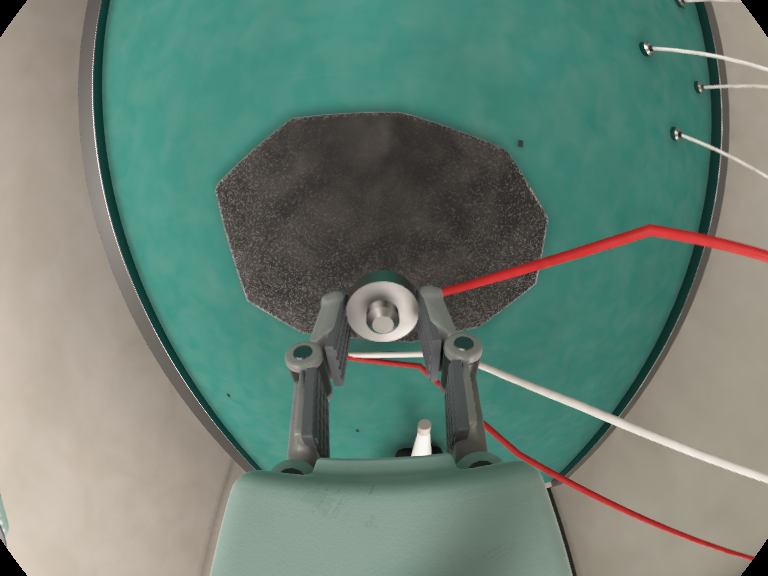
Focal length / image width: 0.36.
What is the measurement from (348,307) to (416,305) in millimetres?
33

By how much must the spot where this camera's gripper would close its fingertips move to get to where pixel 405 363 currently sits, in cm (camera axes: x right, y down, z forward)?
(3.0, 8.5, 23.1)

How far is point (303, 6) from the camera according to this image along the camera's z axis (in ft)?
0.57

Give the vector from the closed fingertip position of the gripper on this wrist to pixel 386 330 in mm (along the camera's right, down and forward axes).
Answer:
(1, 2, -6)

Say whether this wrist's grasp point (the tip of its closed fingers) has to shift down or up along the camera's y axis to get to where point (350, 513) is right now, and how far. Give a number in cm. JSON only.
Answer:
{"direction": "down", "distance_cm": 2.4}

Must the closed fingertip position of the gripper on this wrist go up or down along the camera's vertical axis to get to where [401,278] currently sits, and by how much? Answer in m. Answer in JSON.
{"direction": "up", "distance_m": 0.023}

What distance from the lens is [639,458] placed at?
1.659 ft

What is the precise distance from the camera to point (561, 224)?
303 mm

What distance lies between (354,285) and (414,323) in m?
0.04

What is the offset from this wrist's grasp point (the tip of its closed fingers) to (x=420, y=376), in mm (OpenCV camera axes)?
(59, 124, 291)

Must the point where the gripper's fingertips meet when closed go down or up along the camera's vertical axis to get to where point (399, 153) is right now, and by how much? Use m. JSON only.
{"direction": "up", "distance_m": 0.152}

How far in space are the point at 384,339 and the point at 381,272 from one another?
36mm

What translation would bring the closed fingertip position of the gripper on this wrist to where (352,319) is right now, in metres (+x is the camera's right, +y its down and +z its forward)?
(-0.015, -0.002, 0.002)

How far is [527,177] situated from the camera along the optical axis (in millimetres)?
275

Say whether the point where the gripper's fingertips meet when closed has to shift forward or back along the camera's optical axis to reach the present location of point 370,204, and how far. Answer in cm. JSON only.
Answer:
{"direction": "forward", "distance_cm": 14.4}

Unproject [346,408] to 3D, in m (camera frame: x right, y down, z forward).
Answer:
(-0.068, 0.219, 0.467)

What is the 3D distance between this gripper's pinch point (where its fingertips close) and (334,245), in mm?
187

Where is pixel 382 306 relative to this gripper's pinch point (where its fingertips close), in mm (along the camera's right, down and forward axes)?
(0, -9, -8)

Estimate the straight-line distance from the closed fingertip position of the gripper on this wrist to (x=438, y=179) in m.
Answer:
0.19

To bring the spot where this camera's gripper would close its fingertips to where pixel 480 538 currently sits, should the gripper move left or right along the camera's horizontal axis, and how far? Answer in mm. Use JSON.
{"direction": "right", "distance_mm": 17}
